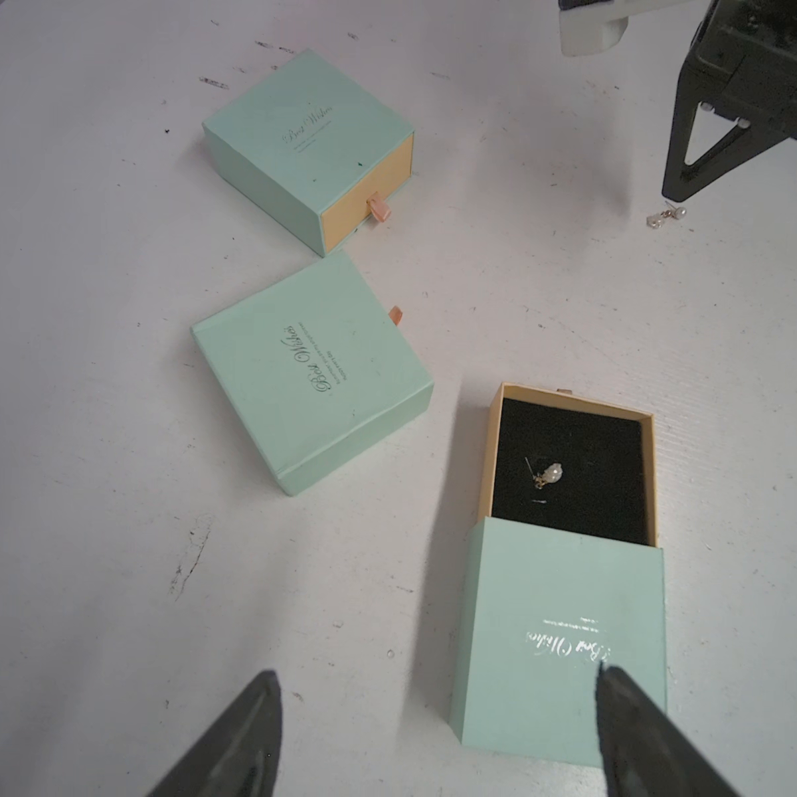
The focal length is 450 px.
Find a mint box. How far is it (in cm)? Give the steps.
Pixel: (308, 145)
Edge pixels: (244, 93), (372, 195)
Span in pixels = √((372 − 244)² + (195 − 93)²) = 164 px
Physical span ≈ 9.5 cm
Distance = focal length × physical span ÷ span in pixels = 450 × 9.5 ÷ 164 = 26.1 cm
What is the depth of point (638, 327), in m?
0.294
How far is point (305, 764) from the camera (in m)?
0.200
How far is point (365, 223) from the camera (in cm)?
29.3
